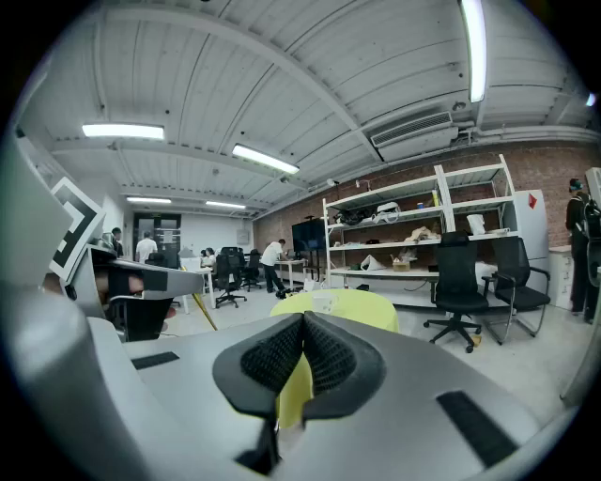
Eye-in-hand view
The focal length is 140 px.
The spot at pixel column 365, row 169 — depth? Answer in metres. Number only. 2.93
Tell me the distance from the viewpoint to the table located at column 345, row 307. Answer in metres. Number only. 0.73
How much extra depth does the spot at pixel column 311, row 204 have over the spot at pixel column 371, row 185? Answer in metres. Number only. 1.41
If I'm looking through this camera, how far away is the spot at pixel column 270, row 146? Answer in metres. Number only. 2.57
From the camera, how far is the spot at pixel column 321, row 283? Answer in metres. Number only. 2.57
